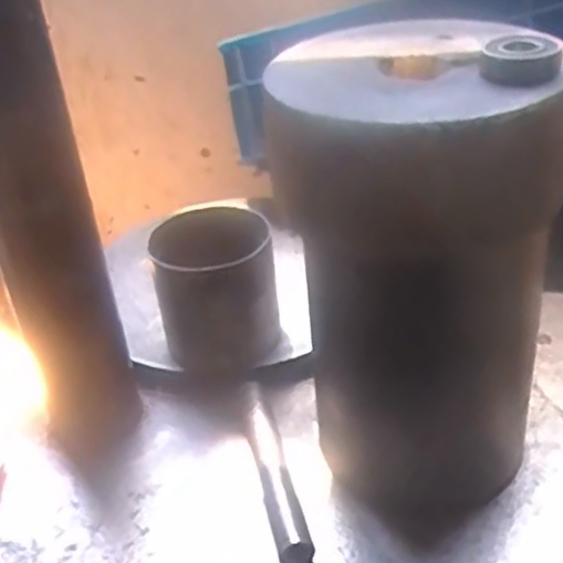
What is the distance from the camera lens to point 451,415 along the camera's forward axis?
416 millimetres

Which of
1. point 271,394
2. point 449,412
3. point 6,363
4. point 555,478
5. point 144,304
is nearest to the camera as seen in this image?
point 449,412

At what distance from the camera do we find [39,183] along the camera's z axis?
1.393ft

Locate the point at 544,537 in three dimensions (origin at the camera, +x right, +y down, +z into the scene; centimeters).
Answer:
(14.9, 14.4, 43.3)

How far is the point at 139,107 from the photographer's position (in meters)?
1.035

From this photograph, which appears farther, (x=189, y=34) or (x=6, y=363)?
(x=6, y=363)

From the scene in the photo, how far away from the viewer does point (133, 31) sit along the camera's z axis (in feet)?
3.398

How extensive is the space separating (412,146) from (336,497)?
242 millimetres

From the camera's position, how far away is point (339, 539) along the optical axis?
439 mm

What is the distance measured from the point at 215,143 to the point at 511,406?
718 millimetres

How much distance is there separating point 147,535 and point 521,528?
218 millimetres

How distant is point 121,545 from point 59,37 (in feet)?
2.393

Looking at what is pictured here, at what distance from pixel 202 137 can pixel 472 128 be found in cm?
77.6

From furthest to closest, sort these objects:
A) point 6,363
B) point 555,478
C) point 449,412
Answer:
point 6,363 → point 555,478 → point 449,412

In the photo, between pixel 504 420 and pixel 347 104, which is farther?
pixel 504 420

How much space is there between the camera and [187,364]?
55.1cm

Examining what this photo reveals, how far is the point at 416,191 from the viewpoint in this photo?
0.330 m

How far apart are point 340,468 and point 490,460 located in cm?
9.3

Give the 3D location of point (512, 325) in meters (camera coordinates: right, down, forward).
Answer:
(0.120, 0.023, 0.396)

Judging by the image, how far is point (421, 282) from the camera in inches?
14.75

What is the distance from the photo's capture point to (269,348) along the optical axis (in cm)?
54.3

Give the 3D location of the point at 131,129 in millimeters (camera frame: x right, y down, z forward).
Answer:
(-209, -210, 1041)

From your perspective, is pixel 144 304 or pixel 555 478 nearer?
pixel 555 478
